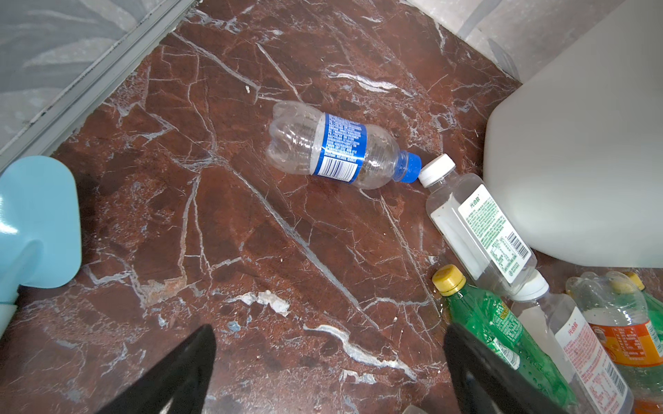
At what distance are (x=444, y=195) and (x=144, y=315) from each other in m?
0.300

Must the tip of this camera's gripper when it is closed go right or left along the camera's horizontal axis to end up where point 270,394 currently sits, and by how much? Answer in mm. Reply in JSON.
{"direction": "left", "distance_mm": 50}

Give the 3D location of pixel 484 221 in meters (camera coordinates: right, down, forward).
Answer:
(0.170, 0.016, 0.255)

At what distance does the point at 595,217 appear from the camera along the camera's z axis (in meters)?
0.214

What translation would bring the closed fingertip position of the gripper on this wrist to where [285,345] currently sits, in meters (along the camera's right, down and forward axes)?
(-0.040, 0.066, 0.116)

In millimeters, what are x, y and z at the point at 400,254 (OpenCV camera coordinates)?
(80, 51, 264)

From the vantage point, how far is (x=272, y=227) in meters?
0.232

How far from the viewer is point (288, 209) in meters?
0.241

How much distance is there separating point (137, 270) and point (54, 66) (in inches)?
8.85

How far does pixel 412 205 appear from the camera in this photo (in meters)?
0.285

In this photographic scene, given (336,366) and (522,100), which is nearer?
(336,366)

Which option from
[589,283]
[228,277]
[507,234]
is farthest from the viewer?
[589,283]

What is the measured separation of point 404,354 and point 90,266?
0.289m

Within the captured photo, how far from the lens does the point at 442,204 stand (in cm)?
25.8

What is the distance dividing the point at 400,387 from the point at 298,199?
0.202m

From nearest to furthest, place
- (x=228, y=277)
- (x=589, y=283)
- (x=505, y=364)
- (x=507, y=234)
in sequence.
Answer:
(x=505, y=364)
(x=228, y=277)
(x=507, y=234)
(x=589, y=283)

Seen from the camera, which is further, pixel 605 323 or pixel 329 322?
pixel 605 323

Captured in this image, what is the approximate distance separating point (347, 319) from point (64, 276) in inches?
9.05

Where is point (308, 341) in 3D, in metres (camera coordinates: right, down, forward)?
(-0.020, 0.118, 0.216)

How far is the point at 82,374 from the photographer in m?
0.169

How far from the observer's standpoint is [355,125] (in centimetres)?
22.1

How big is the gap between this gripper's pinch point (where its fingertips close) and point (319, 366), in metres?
0.148

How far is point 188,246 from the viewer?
208mm

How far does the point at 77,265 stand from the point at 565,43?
26.62 inches

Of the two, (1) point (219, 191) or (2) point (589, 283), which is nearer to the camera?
(1) point (219, 191)

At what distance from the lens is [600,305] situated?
26.7 centimetres

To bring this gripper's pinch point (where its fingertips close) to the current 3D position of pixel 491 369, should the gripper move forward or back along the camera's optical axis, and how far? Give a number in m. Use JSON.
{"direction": "back", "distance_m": 0.026}
